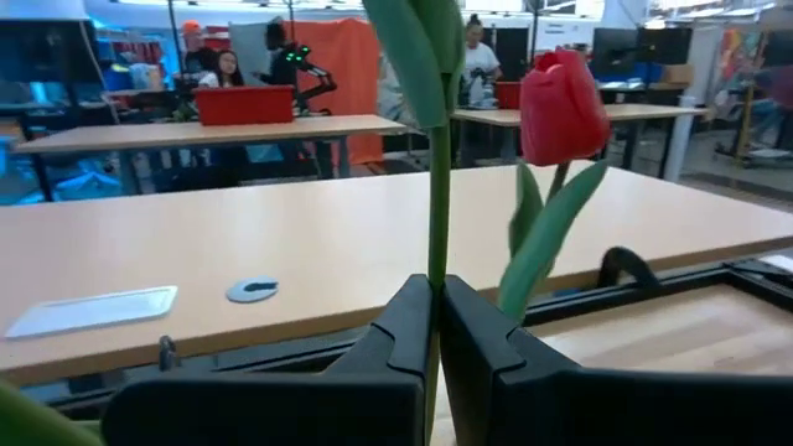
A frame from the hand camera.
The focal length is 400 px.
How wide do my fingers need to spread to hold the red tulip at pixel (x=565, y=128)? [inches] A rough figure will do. 1 in
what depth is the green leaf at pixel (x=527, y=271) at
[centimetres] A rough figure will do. 16 cm
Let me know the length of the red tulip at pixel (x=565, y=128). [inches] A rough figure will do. 2 in
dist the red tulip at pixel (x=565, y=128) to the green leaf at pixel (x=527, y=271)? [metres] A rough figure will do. 0.06 m
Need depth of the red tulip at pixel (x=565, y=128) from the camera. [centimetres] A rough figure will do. 15 cm
